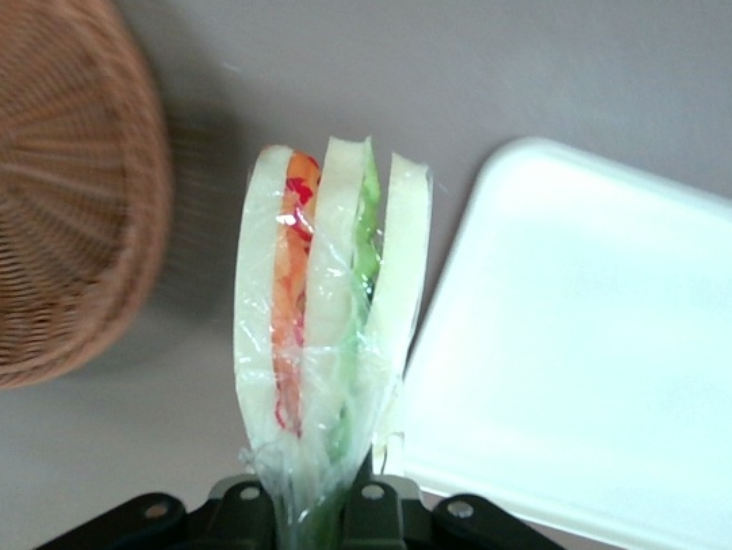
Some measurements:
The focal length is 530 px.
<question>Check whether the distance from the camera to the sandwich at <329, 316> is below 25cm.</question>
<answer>yes</answer>
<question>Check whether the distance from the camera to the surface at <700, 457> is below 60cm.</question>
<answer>yes</answer>
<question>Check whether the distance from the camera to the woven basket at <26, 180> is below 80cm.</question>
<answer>yes</answer>
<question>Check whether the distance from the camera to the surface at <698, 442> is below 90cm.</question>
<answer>yes</answer>
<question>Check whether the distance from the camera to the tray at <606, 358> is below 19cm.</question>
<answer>no</answer>
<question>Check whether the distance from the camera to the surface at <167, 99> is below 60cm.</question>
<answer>yes</answer>
